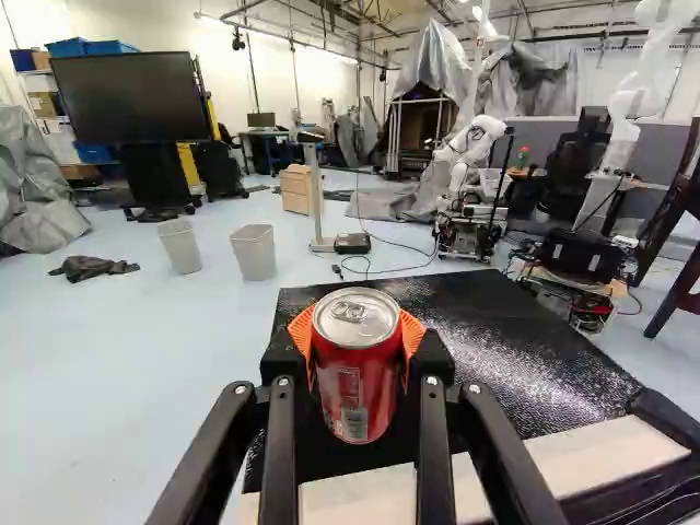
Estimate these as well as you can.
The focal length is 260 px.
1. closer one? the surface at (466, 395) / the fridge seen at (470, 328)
The surface at (466, 395)
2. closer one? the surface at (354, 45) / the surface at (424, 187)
The surface at (424, 187)
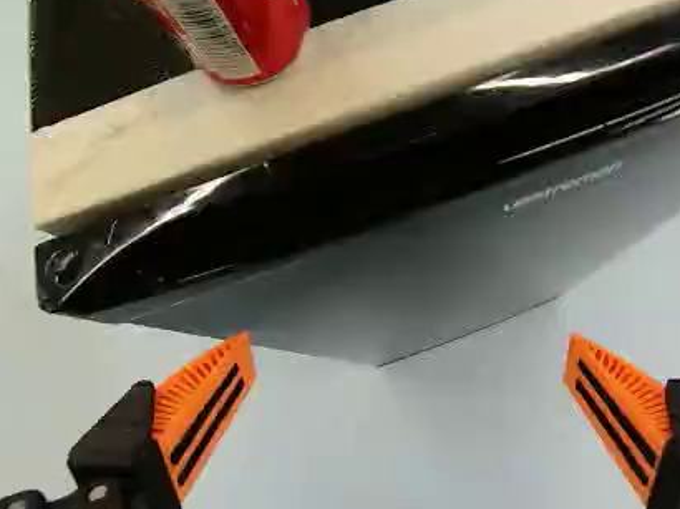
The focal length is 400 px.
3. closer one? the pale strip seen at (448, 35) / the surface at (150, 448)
The surface at (150, 448)
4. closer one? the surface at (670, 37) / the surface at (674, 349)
The surface at (670, 37)
